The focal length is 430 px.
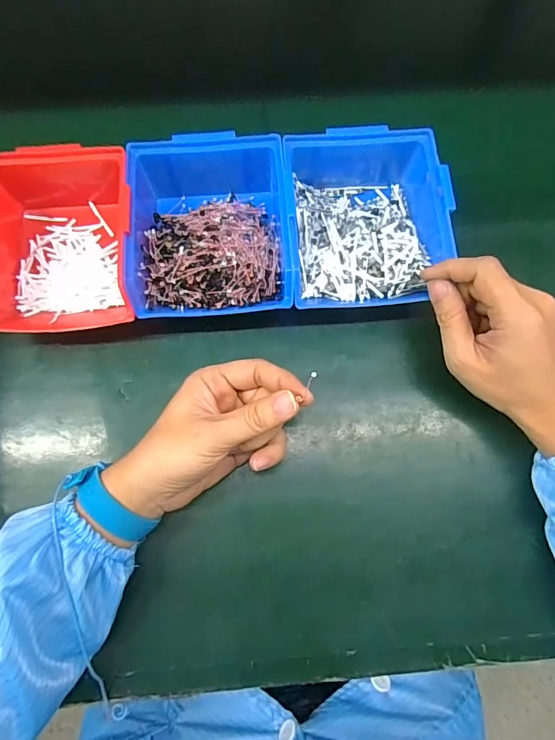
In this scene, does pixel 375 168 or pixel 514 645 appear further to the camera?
pixel 375 168

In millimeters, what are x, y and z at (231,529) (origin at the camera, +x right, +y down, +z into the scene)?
(-35, 124, 332)

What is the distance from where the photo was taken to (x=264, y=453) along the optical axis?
298 millimetres

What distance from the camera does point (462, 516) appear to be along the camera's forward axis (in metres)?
0.335

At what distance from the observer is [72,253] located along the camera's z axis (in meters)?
0.368

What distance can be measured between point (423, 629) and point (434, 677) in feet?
0.572

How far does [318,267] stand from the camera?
34.9cm

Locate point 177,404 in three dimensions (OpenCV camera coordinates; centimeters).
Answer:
(-6.8, 2.4, 29.4)

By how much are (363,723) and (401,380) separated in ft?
1.031

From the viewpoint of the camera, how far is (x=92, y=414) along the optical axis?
351mm

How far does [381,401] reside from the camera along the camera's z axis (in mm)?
356

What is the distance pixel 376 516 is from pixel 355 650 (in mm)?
97

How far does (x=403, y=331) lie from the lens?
0.373m

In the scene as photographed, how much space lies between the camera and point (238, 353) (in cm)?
36.4

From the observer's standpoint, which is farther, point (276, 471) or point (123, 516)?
point (276, 471)

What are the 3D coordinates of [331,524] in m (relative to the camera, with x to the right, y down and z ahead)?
(0.042, 0.121, 0.336)

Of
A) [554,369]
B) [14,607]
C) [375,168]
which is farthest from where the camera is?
[375,168]

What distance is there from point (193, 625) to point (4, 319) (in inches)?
10.87

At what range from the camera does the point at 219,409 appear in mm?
301

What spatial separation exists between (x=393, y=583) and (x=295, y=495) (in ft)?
0.320

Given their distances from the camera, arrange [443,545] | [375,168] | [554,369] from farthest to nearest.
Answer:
[375,168], [443,545], [554,369]

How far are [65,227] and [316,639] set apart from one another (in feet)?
1.292

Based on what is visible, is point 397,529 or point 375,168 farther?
point 375,168
